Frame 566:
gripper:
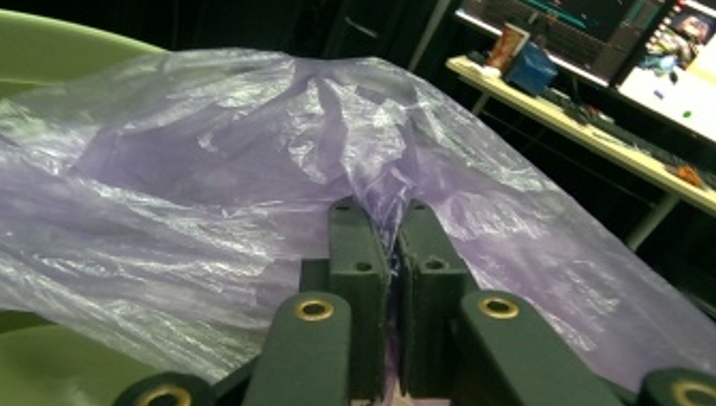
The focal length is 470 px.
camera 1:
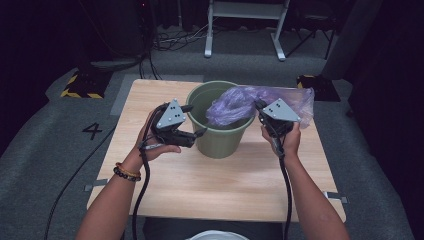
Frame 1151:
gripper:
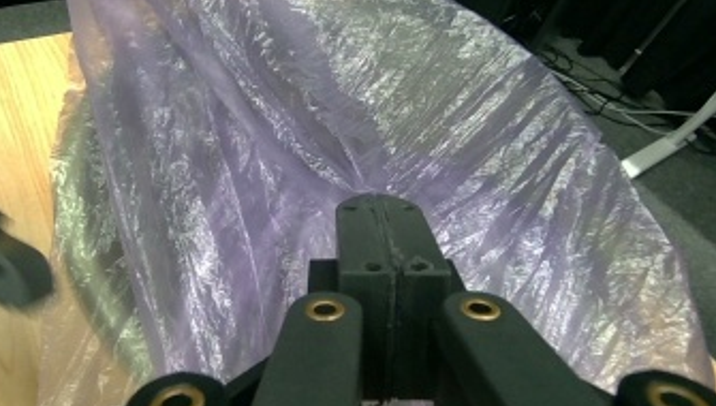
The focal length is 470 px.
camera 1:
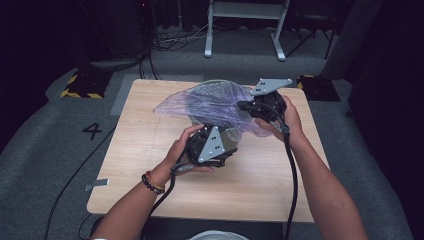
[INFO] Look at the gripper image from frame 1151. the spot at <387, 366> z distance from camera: 8 centimeters
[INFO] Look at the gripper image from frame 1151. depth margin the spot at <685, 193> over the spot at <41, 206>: 129 centimeters
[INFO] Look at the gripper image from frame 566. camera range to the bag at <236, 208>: 13 centimeters
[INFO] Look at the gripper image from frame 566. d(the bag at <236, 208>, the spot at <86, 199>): 4 centimeters
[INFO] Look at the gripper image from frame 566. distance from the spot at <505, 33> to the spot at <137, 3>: 112 centimeters
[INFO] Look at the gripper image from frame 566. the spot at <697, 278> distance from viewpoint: 165 centimeters
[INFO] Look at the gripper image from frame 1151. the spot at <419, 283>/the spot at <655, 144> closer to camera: The spot at <419, 283>
